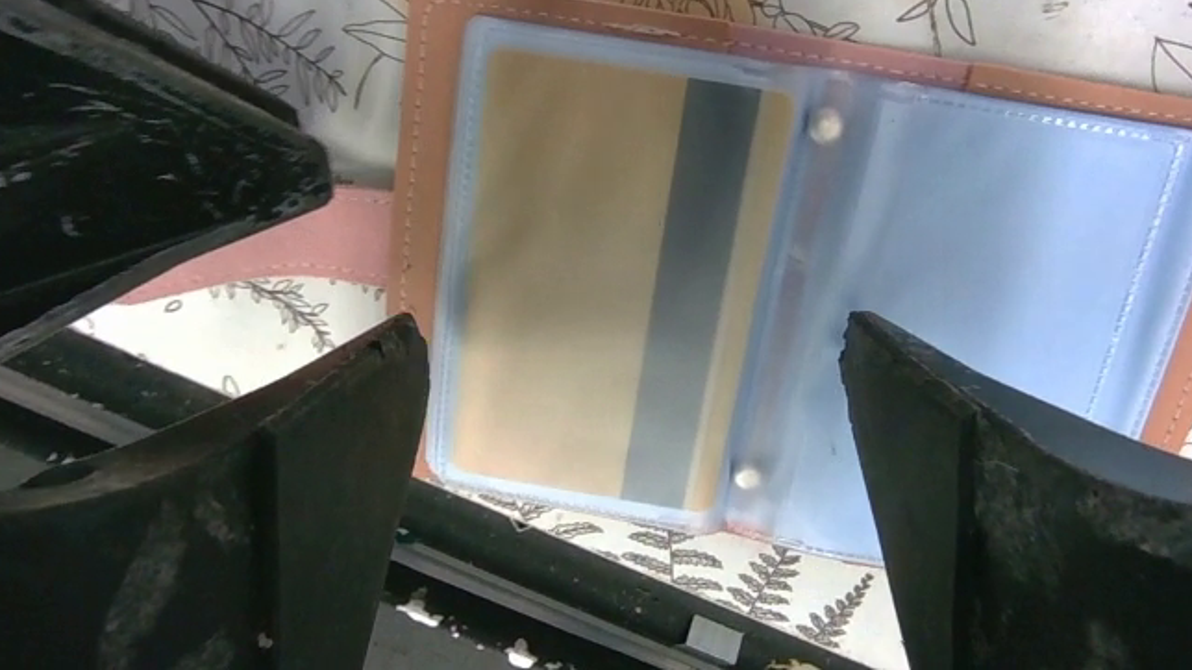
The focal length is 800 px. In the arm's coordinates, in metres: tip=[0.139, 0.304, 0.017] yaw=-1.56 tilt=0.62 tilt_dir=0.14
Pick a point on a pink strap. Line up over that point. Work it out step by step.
Pink strap: pixel (334, 243)
Going straight down, the gripper lands at: (637, 324)
Error right in the image: about -0.063 m
Error up in the image: about 0.014 m
Image right, in the arm's axes = (cos(yaw), sin(yaw)) = (cos(-1.56), sin(-1.56)) = (0.011, -1.000)
Image up, in the arm's axes = (-sin(yaw), cos(yaw)) = (1.000, 0.011)
Move = error right * image right + error up * image up = -0.063 * (0.011, -1.000) + 0.014 * (1.000, 0.011) = (0.013, 0.063) m
New position = tip + move = (0.139, 0.304) + (0.013, 0.063) = (0.152, 0.367) m
Distance to move = sqrt(0.013^2 + 0.063^2) = 0.064 m
Already lined up (within 0.02 m)? 0.064 >= 0.02, so no
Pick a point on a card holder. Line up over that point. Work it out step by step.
Card holder: pixel (704, 198)
Going straight down, the gripper lands at: (637, 324)
Error right in the image: about 0.012 m
Error up in the image: about 0.025 m
Image right, in the arm's axes = (cos(yaw), sin(yaw)) = (cos(-1.56), sin(-1.56)) = (0.011, -1.000)
Image up, in the arm's axes = (-sin(yaw), cos(yaw)) = (1.000, 0.011)
Move = error right * image right + error up * image up = 0.012 * (0.011, -1.000) + 0.025 * (1.000, 0.011) = (0.025, -0.012) m
New position = tip + move = (0.139, 0.304) + (0.025, -0.012) = (0.164, 0.292) m
Distance to move = sqrt(0.025^2 + (-0.012)^2) = 0.028 m
Already lined up (within 0.02 m)? 0.028 >= 0.02, so no
